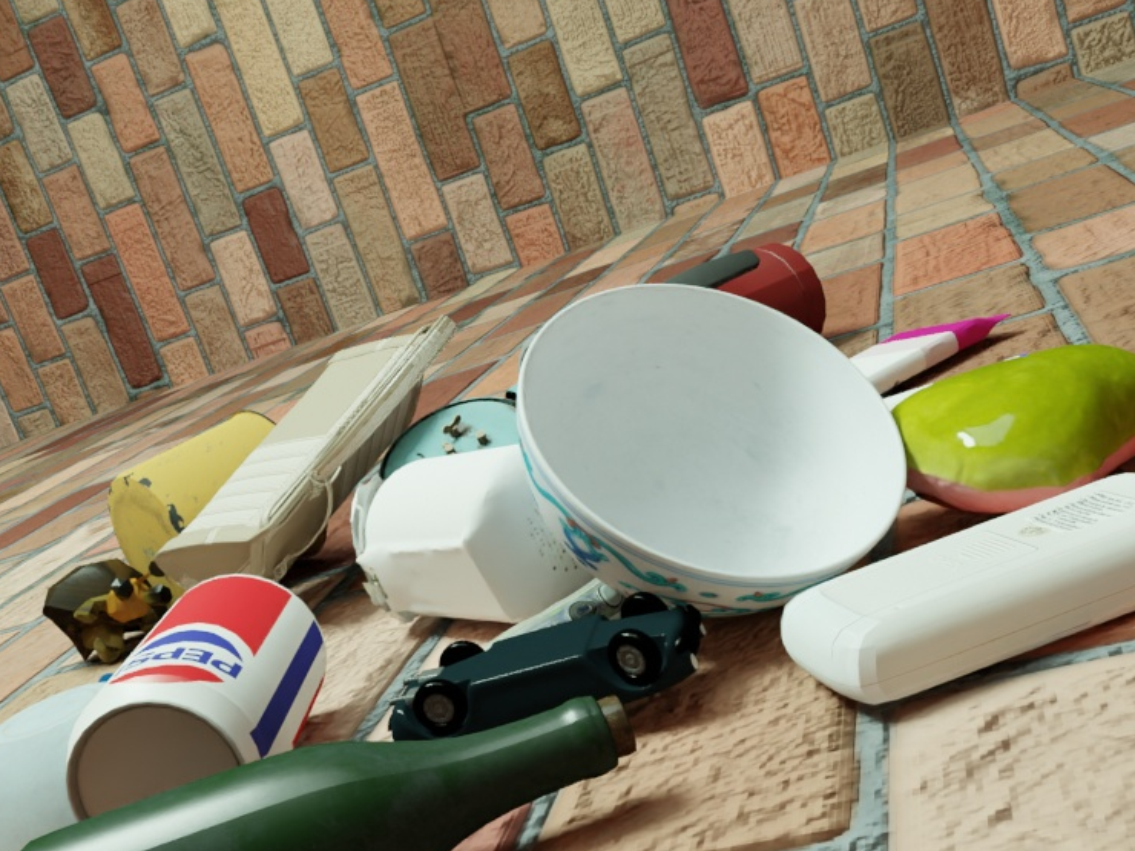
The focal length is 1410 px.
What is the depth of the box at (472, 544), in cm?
62.7
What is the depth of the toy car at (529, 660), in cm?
47.8
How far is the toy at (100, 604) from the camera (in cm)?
80.5
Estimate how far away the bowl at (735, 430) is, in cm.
53.4
